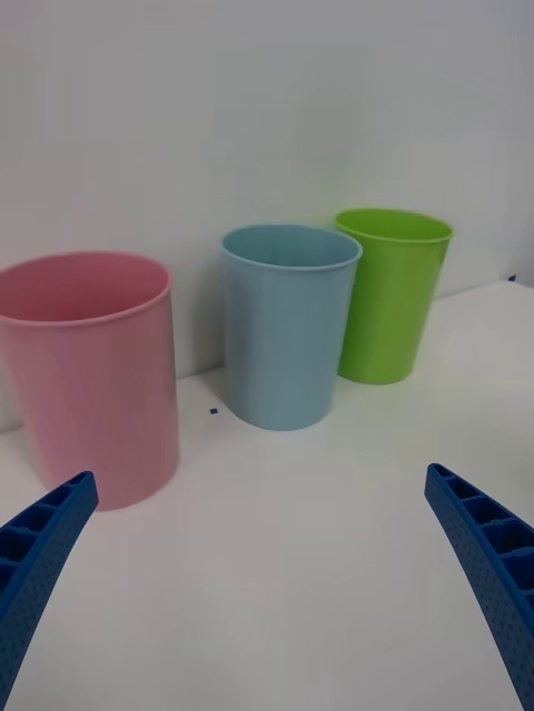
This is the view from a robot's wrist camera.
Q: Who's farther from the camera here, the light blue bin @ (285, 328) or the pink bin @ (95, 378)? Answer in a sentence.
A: In terms of distance to the camera, between the light blue bin @ (285, 328) and the pink bin @ (95, 378) the larger belongs to the light blue bin.
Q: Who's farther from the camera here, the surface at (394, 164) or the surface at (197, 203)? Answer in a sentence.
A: In terms of distance to the camera, between the surface at (394, 164) and the surface at (197, 203) the larger belongs to the surface at (394, 164).
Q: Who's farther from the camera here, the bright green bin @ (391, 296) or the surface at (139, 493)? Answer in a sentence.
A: In terms of distance to the camera, between the bright green bin @ (391, 296) and the surface at (139, 493) the larger belongs to the bright green bin @ (391, 296).
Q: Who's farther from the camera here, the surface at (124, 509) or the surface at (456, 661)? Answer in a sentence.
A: In terms of distance to the camera, between the surface at (124, 509) and the surface at (456, 661) the larger belongs to the surface at (124, 509).
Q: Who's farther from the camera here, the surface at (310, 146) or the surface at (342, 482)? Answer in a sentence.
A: In terms of distance to the camera, between the surface at (310, 146) and the surface at (342, 482) the larger belongs to the surface at (310, 146).
